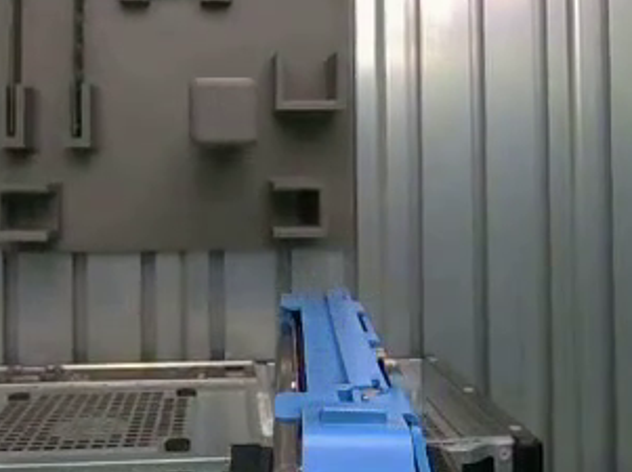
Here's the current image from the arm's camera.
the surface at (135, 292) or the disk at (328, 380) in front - the disk at (328, 380)
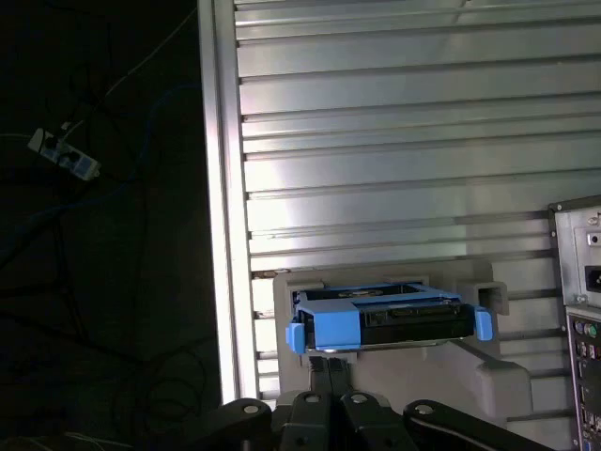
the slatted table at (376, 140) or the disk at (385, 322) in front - the disk
